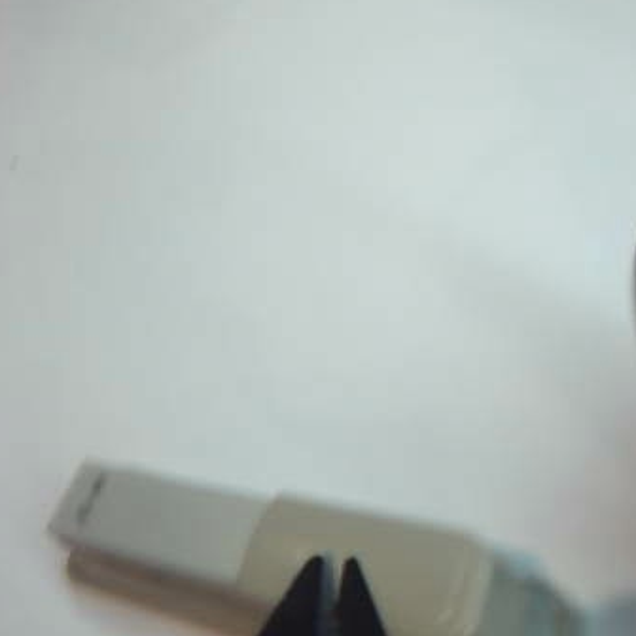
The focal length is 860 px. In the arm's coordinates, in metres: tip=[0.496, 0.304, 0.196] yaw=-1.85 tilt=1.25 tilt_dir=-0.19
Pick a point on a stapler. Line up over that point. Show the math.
Stapler: pixel (178, 532)
Where the gripper would land: below the picture
Error right in the picture: about -0.088 m
Error up in the picture: about 0.055 m
Picture right, in the arm's axes = (cos(yaw), sin(yaw)) = (cos(-1.85), sin(-1.85)) = (-0.276, -0.961)
Picture up, in the arm's axes = (-sin(yaw), cos(yaw)) = (0.961, -0.276)
Move = error right * picture right + error up * picture up = -0.088 * (-0.276, -0.961) + 0.055 * (0.961, -0.276) = (0.077, 0.069) m
Goal = tip + move = (0.496, 0.304) + (0.077, 0.069) = (0.573, 0.373) m
Distance to move = sqrt(0.077^2 + 0.069^2) = 0.103 m
Lined up already (within 0.02 m)? 0.103 >= 0.02, so no
